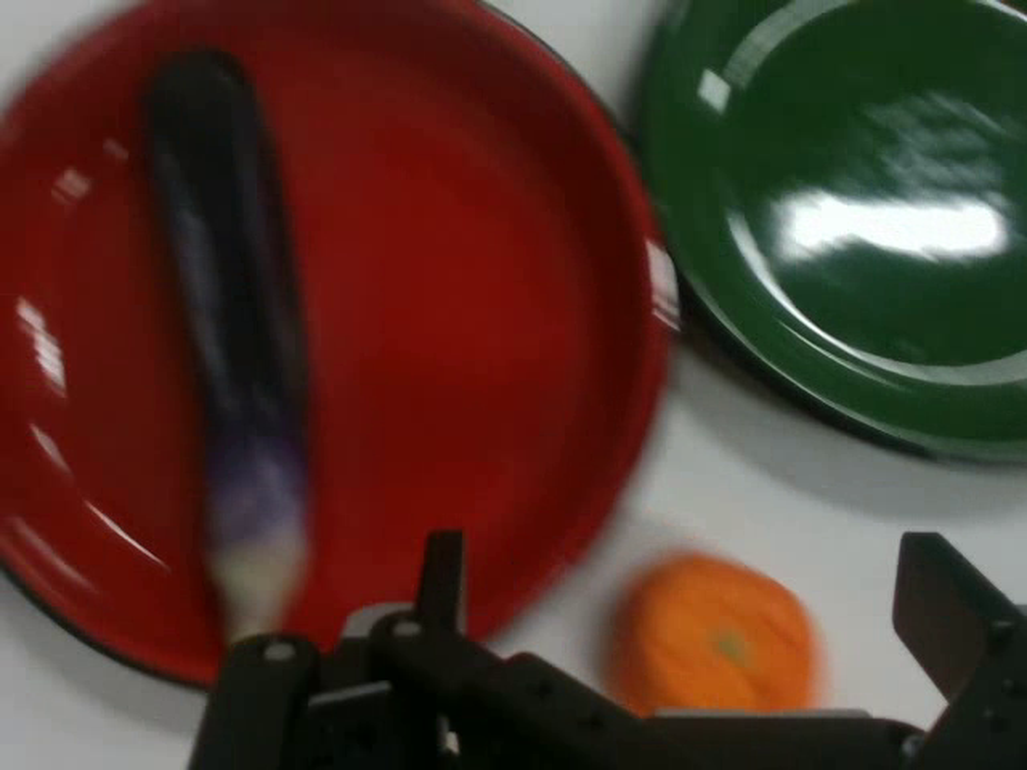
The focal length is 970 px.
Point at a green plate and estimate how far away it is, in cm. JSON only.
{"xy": [851, 209], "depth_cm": 35.2}
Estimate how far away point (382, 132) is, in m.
0.355
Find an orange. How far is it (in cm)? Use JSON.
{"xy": [716, 634], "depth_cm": 28.3}
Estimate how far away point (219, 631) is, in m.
0.309
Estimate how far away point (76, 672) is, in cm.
31.7
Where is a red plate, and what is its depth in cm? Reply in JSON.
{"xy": [482, 321], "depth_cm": 34.1}
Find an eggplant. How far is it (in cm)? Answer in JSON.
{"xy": [233, 353], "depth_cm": 31.2}
